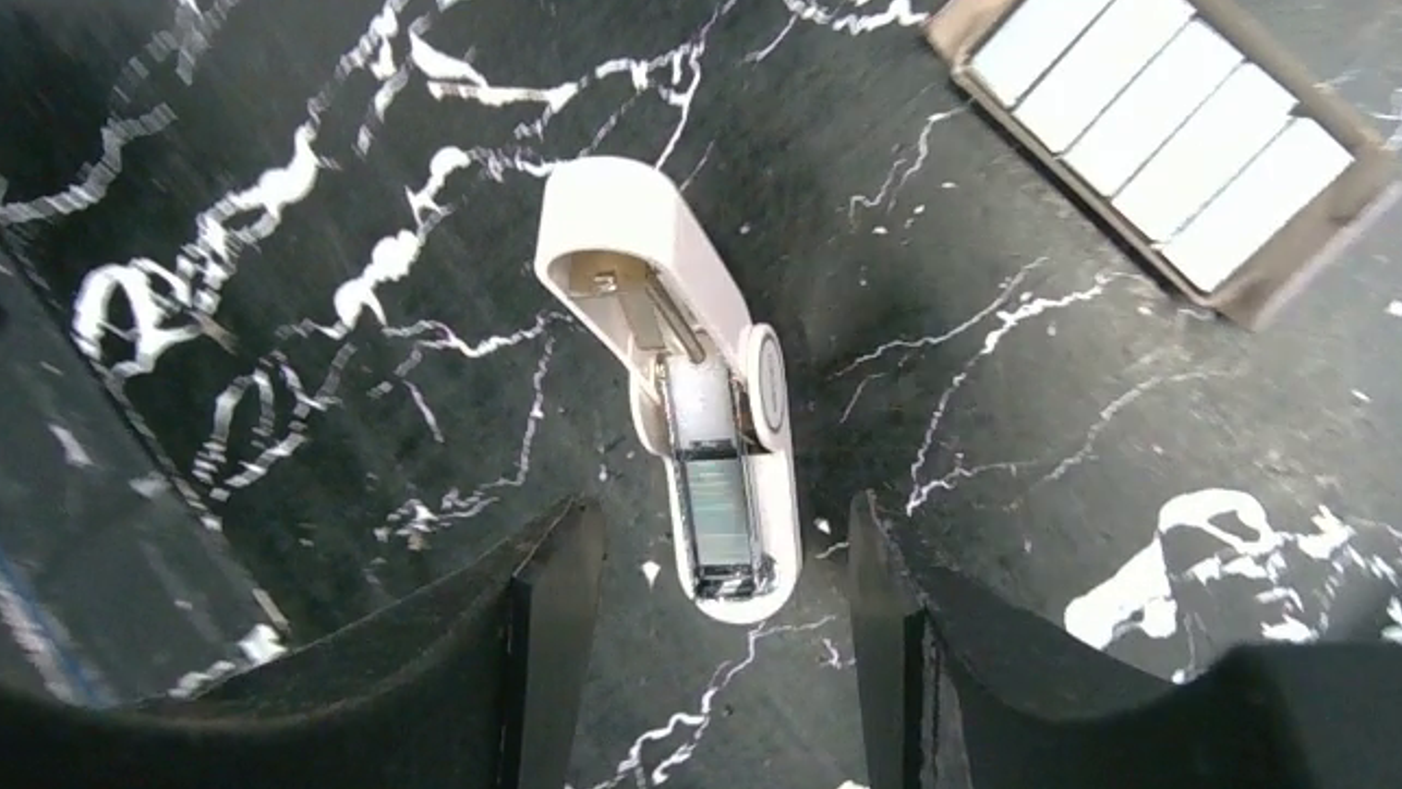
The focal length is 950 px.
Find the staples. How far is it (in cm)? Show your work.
Pixel: (1167, 107)
Edge pixels: (1077, 201), (1249, 16)
Apparent span = √((1249 - 1077)² + (201 - 16)²) = 253 px
True span ≈ 4.8 cm
Distance from the camera = focal length · true span / apparent span = 950 · 4.8 / 253 = 18.0 cm
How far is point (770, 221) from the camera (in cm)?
20.6
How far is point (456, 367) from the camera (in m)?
0.227
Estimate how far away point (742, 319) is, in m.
0.186
